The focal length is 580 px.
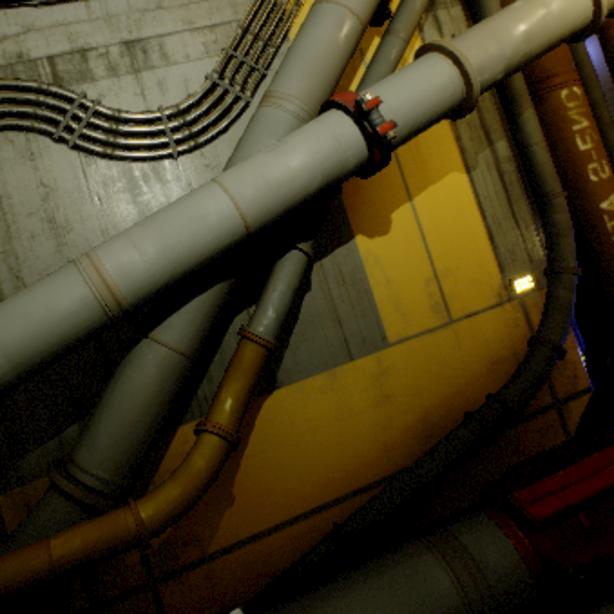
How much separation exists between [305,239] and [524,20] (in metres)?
2.40

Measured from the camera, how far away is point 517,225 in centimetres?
576

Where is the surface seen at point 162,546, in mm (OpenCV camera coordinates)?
(-1150, 1830, 4733)

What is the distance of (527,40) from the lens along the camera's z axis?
4397 mm

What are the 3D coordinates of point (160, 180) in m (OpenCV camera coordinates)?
(-1.25, -1.09, 4.72)

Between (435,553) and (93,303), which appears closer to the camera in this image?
(93,303)

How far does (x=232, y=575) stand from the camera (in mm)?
4901

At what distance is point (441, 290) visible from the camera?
550 centimetres

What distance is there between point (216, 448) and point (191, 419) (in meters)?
0.92

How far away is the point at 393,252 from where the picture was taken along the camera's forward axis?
17.6ft

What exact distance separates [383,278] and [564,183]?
2115mm

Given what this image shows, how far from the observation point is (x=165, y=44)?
4727 mm

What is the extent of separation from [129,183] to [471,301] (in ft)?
10.8

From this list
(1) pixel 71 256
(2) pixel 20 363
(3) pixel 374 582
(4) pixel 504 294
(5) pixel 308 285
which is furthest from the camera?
(4) pixel 504 294

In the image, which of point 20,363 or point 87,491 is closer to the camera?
point 20,363

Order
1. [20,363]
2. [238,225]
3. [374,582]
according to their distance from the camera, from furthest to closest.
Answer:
[374,582] → [238,225] → [20,363]

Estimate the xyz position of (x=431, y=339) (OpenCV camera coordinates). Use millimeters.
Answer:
(1119, 257, 5467)

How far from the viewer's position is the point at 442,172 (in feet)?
18.1

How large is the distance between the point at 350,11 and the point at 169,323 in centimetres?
285

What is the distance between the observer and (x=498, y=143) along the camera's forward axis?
5.72 meters

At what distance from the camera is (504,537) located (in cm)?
434

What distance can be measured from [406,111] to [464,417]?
9.28 ft

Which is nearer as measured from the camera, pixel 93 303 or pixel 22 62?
pixel 93 303
